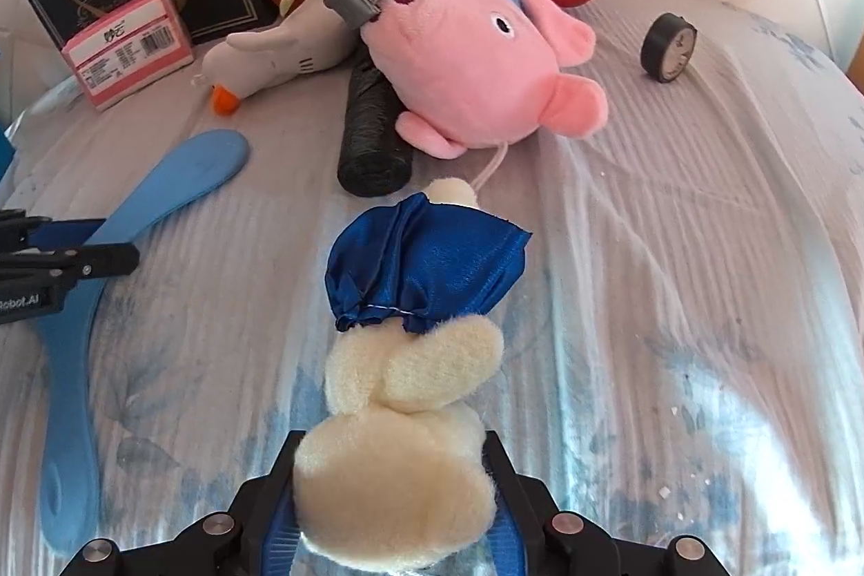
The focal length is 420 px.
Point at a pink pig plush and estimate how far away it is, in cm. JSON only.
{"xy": [472, 66], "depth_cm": 14.4}
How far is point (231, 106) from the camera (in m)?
0.253
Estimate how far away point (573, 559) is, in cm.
6.3
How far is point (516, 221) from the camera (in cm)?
18.8
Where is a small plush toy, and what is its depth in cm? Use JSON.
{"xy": [392, 484], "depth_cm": 8.2}
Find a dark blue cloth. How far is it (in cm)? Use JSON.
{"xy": [422, 262], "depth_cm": 10.2}
